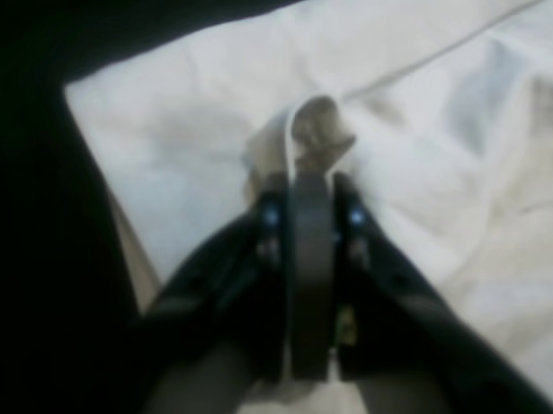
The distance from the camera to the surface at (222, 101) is 0.157m.
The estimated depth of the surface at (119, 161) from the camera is 0.161m.
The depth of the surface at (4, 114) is 0.165m.
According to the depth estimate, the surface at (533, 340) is 0.155m from the camera.
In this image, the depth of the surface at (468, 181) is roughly 0.140m.
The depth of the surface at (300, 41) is 0.157m.
